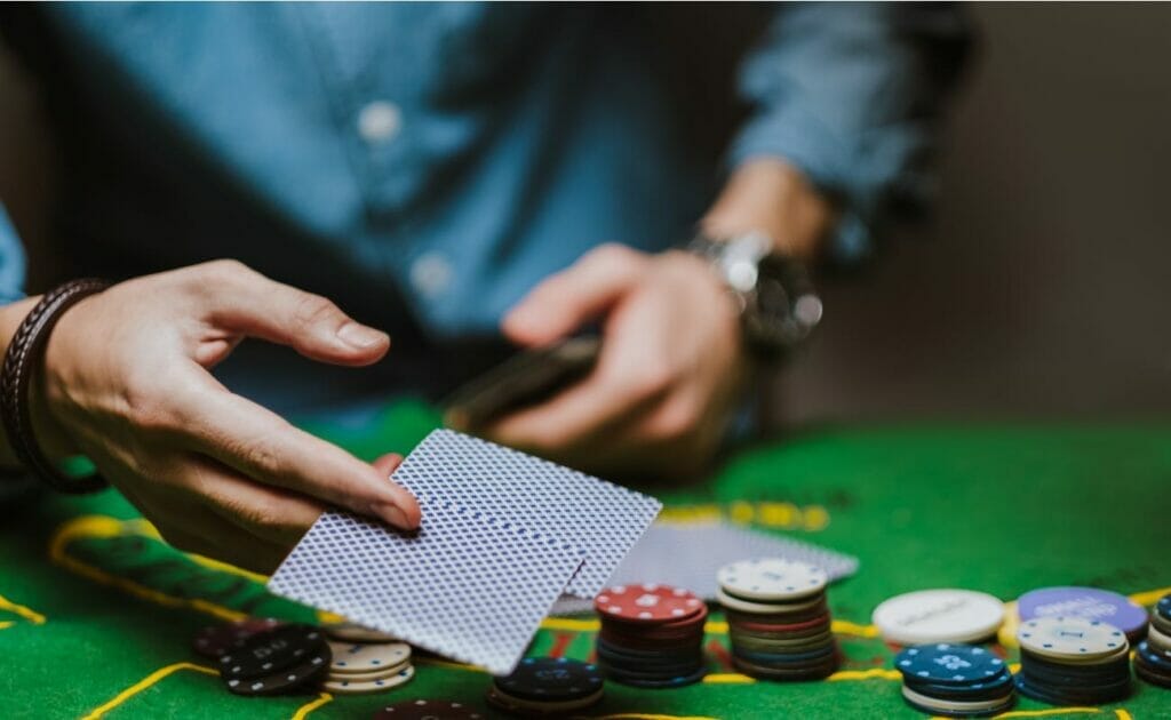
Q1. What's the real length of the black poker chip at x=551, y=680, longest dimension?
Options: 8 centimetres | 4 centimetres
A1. 4 centimetres

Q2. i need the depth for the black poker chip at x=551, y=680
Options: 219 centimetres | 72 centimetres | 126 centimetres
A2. 72 centimetres

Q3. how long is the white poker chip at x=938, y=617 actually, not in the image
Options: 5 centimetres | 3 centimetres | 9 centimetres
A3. 5 centimetres

